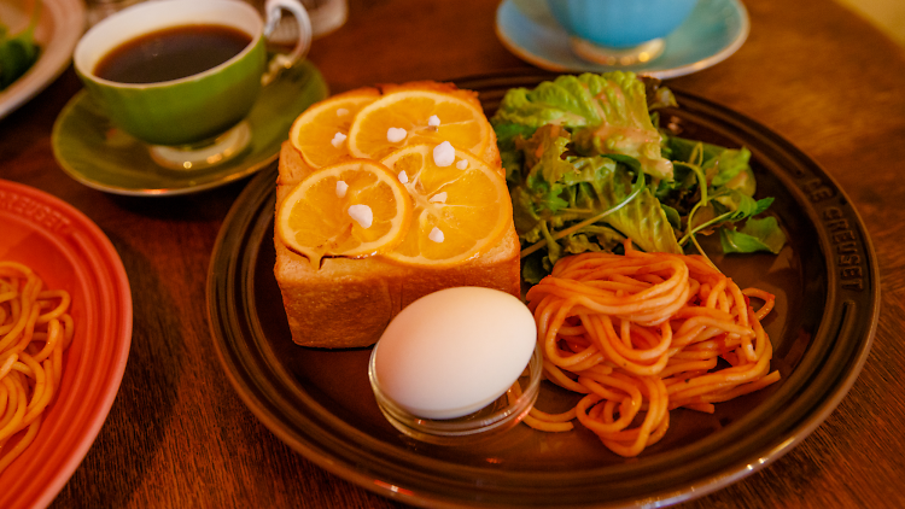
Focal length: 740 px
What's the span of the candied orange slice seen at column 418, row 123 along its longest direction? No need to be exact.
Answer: 60 mm.
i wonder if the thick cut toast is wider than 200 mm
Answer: No.
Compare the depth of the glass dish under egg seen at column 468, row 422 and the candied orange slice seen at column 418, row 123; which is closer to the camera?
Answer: The glass dish under egg.
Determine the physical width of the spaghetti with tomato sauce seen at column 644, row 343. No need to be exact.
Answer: 83 mm.
